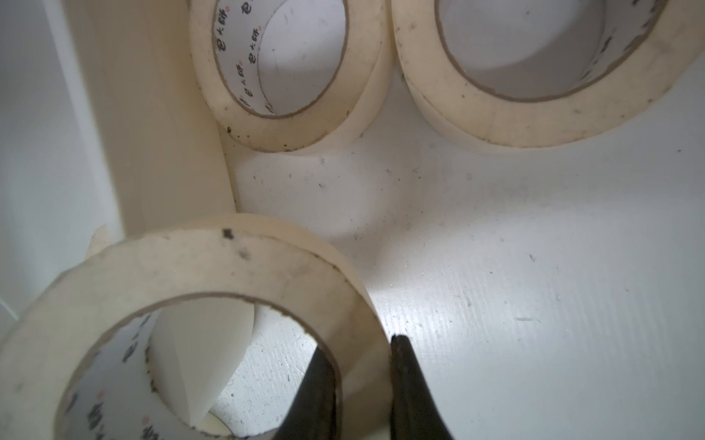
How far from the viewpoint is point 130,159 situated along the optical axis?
3.97 inches

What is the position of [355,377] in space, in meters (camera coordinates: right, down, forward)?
(0.000, 0.043, 0.071)

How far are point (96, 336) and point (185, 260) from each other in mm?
35

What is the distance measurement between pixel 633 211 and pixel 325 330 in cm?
16.7

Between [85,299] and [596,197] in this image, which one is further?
[596,197]

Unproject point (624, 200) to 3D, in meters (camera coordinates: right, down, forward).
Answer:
(0.140, -0.008, 0.128)

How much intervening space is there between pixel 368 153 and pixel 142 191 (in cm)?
11.5

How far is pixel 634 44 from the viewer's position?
0.095 meters

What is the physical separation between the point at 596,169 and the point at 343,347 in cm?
15.4

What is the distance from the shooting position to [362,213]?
0.539 feet

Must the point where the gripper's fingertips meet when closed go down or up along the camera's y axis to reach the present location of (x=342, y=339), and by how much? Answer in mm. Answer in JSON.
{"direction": "up", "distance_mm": 18}

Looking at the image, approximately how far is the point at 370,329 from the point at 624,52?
13.9 cm

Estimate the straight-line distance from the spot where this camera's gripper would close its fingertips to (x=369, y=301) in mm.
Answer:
35

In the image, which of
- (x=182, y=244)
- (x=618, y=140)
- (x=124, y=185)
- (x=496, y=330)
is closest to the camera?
(x=182, y=244)

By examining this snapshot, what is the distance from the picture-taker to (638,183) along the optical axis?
0.412 feet

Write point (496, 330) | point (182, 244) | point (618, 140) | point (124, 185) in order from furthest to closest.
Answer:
point (496, 330), point (618, 140), point (124, 185), point (182, 244)

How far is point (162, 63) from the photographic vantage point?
127mm

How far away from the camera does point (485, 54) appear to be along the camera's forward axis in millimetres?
134

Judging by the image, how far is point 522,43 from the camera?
0.129 metres

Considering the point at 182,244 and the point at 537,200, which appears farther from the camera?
the point at 537,200

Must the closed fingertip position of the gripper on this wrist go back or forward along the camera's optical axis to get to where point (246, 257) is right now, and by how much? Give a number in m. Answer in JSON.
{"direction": "back", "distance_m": 0.029}

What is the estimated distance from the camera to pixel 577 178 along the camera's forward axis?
0.132m

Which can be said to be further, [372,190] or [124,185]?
[372,190]

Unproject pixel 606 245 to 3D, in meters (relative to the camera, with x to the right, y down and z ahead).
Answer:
(0.136, 0.015, 0.133)

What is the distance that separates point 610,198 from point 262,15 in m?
0.225

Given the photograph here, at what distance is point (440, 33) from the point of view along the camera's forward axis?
0.357 ft

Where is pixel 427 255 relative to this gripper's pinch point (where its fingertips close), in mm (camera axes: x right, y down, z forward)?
(45, -27, 62)
